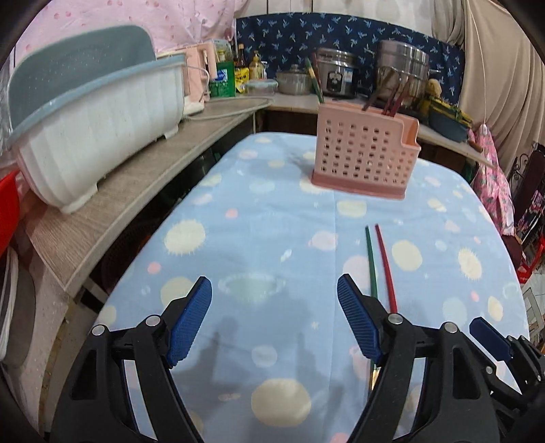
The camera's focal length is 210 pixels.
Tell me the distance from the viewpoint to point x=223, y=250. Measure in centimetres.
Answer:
Roughly 26.3 cm
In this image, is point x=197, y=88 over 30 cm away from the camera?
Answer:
Yep
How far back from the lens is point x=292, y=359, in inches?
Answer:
Roughly 6.5 in
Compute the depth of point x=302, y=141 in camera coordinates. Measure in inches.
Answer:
Roughly 20.2 in
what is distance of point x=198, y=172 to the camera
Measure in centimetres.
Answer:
Roughly 60.5 cm
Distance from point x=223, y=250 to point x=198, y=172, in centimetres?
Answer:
Roughly 42.3 cm
